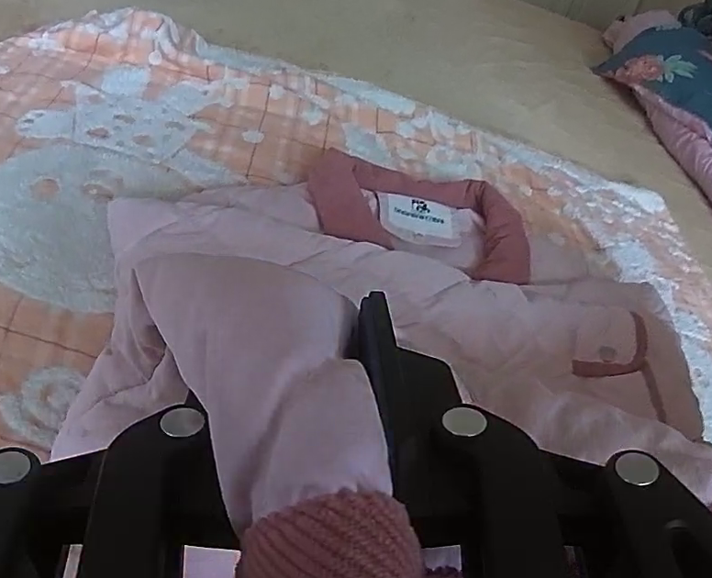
(1) Which one is farther, camera-wise: the spot at pixel (304, 33) or the spot at pixel (252, 116)?
Solution: The spot at pixel (304, 33).
(2) If you stretched a string from the spot at pixel (463, 512) straight to the spot at pixel (701, 36), how long would it be, in cm? Write numbers in words.
Solution: One hundred sixty-one centimetres.
(3) What's the z-distance of the spot at pixel (176, 216) from the camera, in cm? Write numbers in words.
Solution: Thirty-nine centimetres.
